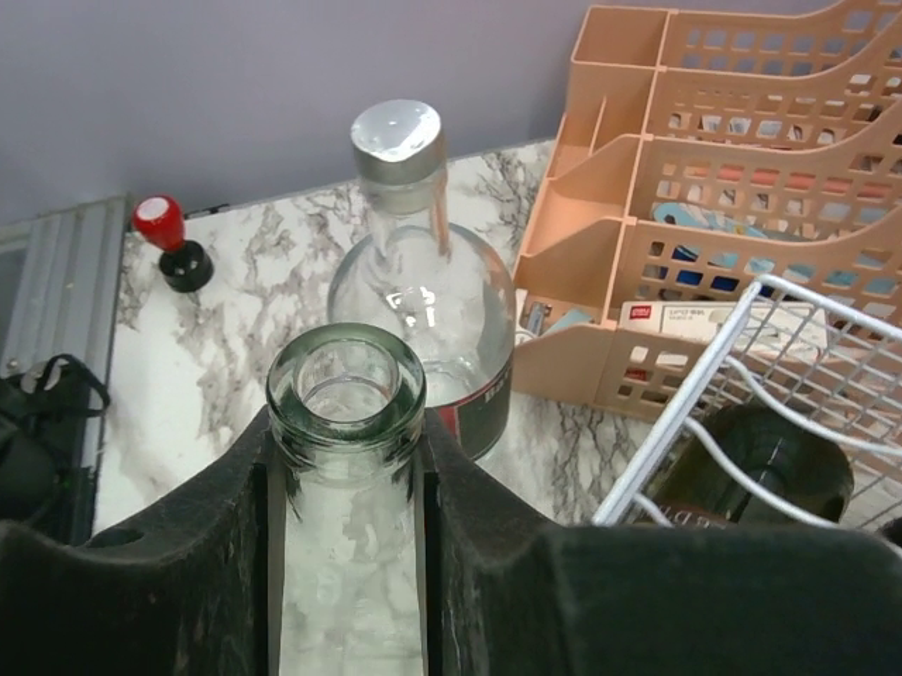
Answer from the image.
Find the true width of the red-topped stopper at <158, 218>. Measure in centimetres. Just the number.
4.2
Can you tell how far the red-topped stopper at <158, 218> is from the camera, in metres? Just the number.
0.447
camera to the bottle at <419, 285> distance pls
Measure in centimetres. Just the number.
26.0
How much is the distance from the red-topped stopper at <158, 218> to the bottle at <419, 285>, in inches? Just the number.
10.5
